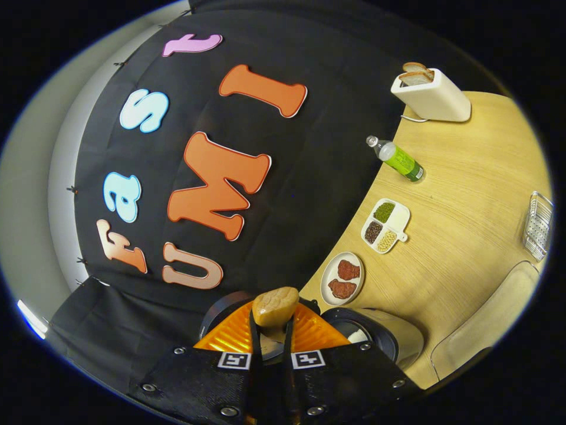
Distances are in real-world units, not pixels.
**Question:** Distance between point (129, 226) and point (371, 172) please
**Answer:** 1100 millimetres

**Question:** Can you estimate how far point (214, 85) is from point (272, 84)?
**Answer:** 209 millimetres

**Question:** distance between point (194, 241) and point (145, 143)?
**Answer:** 509 millimetres

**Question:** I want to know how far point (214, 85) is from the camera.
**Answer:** 493 millimetres

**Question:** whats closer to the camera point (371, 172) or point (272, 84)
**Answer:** Point (272, 84)

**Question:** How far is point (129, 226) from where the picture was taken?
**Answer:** 660 millimetres

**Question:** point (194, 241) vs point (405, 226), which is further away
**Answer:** Point (194, 241)

